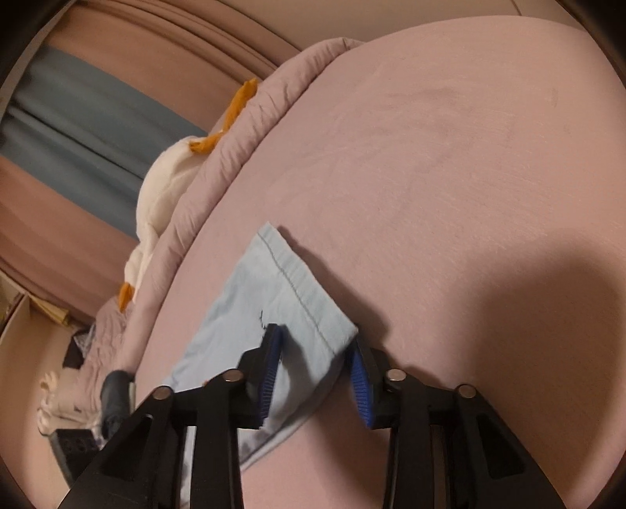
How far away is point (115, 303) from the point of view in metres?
0.994

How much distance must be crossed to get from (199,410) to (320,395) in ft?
0.233

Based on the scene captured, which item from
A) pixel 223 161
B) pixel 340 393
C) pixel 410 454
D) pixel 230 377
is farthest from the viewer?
pixel 223 161

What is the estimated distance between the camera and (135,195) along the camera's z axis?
3.407 feet

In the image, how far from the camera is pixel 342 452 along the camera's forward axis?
0.306 feet

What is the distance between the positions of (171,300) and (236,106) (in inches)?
19.88

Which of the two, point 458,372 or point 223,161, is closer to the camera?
point 458,372

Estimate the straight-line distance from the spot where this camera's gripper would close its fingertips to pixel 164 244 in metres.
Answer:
0.518

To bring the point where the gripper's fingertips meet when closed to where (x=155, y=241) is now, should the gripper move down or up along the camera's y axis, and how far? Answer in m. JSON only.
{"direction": "up", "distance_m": 0.115}

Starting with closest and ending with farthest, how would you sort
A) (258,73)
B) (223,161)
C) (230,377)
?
(230,377)
(223,161)
(258,73)

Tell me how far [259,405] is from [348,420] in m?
0.057

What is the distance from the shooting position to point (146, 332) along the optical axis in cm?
52.8

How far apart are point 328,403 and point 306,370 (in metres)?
0.022

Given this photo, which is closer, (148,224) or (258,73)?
(148,224)

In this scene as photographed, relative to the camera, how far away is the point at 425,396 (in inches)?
2.50

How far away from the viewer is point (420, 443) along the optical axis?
0.046 meters

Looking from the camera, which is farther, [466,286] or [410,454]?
[466,286]

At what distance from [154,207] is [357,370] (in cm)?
68.6

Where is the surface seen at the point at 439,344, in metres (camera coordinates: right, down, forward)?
(0.057, 0.033, 0.091)

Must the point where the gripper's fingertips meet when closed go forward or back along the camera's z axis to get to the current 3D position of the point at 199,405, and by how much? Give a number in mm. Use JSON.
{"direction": "back", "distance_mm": 69}

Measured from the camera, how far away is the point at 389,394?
7.1 centimetres

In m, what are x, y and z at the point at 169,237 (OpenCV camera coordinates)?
(-0.328, -0.074, 0.495)

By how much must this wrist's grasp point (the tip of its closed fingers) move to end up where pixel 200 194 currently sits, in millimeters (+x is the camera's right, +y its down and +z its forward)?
(-235, -195, 337)

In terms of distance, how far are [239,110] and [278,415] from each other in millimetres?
655

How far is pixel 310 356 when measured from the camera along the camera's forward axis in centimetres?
11.7

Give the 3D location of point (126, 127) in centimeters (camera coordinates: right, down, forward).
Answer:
(-102.7, -78.8, 87.9)

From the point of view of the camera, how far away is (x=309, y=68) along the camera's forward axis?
365mm
